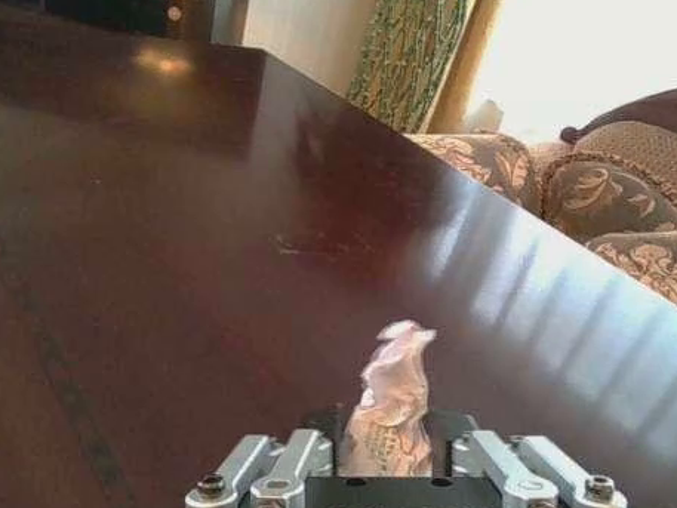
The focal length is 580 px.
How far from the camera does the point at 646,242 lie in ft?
4.034

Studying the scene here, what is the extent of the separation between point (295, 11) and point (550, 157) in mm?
1494

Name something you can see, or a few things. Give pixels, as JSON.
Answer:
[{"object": "dark tabletop", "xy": [110, 233]}, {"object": "crumpled white paper wad", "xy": [394, 375]}]

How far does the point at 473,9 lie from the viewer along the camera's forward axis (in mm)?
2473

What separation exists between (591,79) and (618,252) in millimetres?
1241

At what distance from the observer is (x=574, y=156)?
57.53 inches

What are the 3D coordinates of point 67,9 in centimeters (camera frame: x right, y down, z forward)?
(-96.2, -86.6, 213.6)

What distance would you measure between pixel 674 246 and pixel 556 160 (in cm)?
40.0

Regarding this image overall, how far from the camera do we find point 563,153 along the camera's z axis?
1.581 m

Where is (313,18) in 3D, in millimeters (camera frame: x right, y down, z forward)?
(-109, -1034, 2624)

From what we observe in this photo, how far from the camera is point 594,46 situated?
2191mm

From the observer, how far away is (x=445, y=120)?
2.677 metres

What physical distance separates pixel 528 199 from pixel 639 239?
27.9cm

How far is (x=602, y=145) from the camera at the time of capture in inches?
61.48

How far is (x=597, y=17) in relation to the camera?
2.172m
